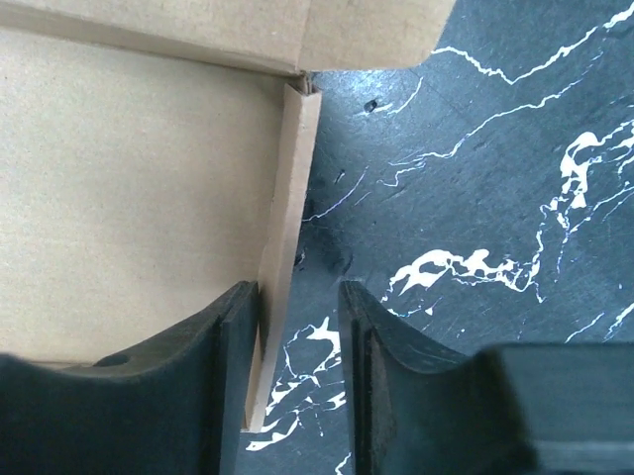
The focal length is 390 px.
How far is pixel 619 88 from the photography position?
0.441 ft

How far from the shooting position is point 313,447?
0.705ft

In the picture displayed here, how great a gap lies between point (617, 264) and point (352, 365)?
142mm

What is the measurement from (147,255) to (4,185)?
49mm

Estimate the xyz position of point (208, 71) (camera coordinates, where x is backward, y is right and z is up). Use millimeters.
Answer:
(-116, -33, 51)

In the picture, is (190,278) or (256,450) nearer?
(190,278)

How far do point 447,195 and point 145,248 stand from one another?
0.115 metres

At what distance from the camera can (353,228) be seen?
0.151m

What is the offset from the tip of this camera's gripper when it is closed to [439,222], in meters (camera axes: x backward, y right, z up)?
(-0.004, 0.056, 0.024)

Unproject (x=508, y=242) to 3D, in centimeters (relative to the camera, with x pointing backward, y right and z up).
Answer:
(-16.1, 7.9, -0.1)

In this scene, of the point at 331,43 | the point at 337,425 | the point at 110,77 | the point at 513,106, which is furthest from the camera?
the point at 337,425

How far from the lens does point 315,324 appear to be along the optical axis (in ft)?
0.564

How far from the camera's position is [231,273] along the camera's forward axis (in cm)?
15.3

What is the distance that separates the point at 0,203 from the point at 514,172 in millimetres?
182

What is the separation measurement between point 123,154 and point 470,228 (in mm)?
130

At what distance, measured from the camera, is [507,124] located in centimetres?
13.7

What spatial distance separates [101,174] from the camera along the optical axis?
5.02 inches

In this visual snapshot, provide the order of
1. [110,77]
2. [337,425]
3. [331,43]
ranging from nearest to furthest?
[331,43], [110,77], [337,425]

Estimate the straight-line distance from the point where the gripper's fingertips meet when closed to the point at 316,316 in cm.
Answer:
2.7

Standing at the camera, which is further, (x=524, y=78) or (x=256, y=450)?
(x=256, y=450)

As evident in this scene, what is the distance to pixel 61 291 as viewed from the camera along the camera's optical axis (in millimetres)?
149

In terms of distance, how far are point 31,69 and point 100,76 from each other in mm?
18

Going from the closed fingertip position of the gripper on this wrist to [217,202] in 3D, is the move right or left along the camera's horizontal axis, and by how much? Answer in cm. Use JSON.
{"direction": "left", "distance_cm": 2.7}

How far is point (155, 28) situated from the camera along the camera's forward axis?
0.276 ft

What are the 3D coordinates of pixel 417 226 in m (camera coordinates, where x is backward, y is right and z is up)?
(-0.153, 0.039, 0.006)

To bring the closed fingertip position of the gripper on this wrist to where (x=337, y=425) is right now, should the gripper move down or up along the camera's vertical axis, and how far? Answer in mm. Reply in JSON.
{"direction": "down", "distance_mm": 82}
